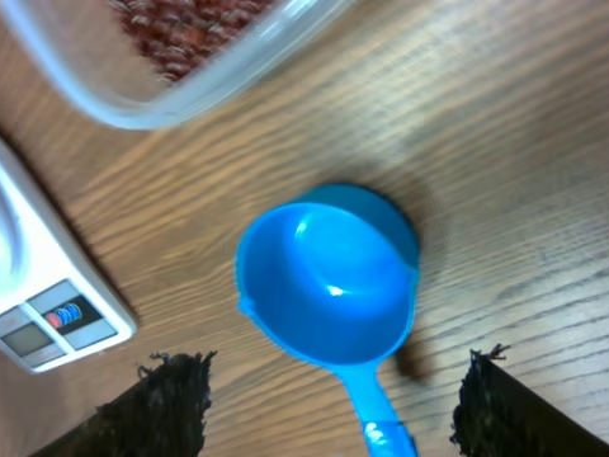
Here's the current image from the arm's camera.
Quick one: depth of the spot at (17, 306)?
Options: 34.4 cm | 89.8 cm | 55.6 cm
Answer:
34.4 cm
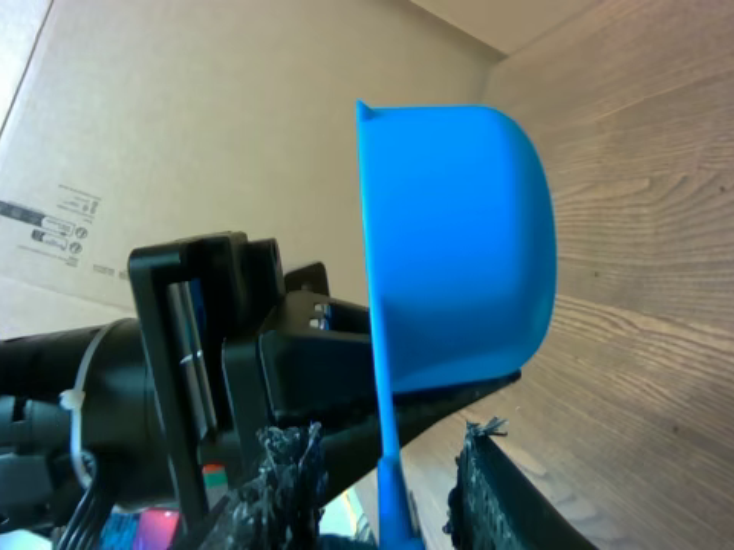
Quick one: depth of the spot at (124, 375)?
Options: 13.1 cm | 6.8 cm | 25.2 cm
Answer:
13.1 cm
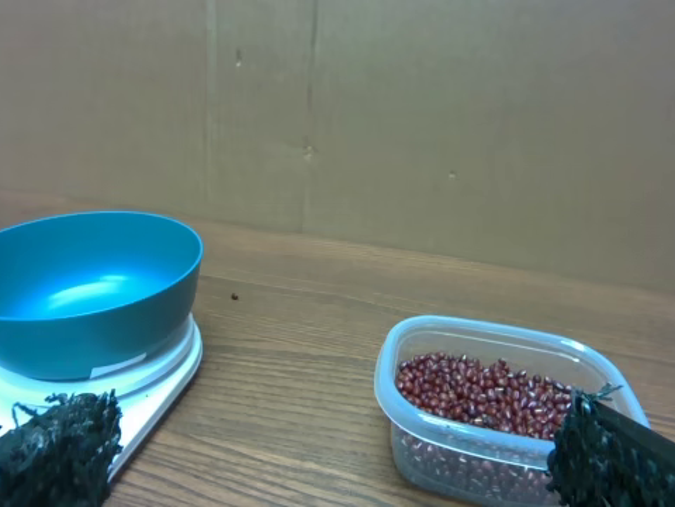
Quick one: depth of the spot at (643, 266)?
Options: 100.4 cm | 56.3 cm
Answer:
56.3 cm
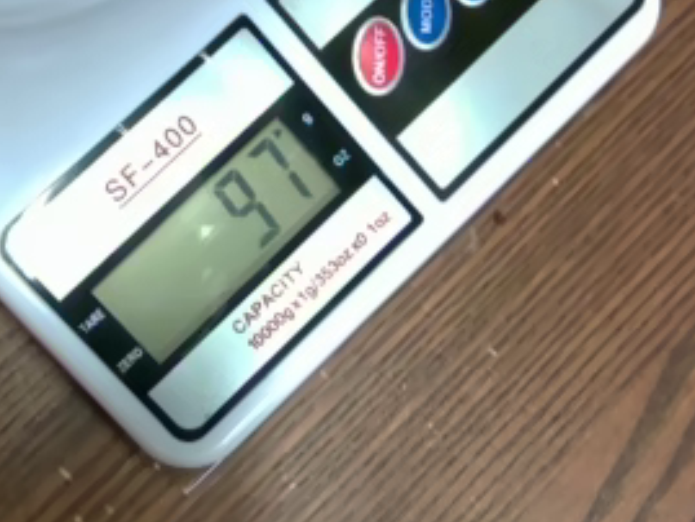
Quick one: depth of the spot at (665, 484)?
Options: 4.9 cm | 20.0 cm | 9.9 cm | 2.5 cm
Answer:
20.0 cm
